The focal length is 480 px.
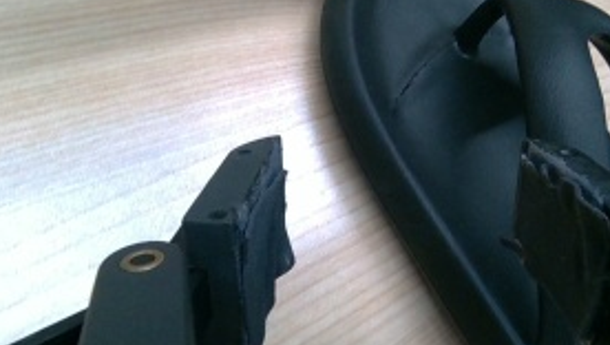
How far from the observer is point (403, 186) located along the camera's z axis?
161mm

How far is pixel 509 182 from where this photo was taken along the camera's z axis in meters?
0.180

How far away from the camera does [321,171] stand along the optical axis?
177 millimetres

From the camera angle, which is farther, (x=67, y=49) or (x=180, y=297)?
(x=67, y=49)

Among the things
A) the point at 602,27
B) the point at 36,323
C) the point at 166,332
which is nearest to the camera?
the point at 166,332

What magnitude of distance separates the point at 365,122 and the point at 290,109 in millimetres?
31

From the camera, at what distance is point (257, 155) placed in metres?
0.097

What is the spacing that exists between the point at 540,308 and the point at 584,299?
76 millimetres

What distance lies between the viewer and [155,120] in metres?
0.166

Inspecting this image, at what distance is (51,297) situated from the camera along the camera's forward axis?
0.141m

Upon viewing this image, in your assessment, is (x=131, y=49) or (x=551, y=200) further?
(x=131, y=49)

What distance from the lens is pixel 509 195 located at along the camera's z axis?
0.177 m

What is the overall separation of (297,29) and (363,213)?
0.261 feet

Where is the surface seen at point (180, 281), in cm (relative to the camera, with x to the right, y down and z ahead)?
(-1.7, 1.5, 6.7)

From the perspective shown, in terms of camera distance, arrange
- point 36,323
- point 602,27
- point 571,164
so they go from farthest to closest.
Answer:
point 602,27, point 36,323, point 571,164

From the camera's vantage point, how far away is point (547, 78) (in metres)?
0.148

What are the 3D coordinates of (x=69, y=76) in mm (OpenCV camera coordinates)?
(-76, -31, 164)

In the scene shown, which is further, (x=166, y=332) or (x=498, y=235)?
(x=498, y=235)

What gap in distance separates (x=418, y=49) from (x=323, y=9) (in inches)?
1.61

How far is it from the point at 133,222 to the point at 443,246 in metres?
0.098

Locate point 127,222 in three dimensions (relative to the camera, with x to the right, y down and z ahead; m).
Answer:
(-0.054, 0.015, 0.153)

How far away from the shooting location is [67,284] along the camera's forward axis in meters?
0.143

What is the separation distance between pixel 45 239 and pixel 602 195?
0.143 metres
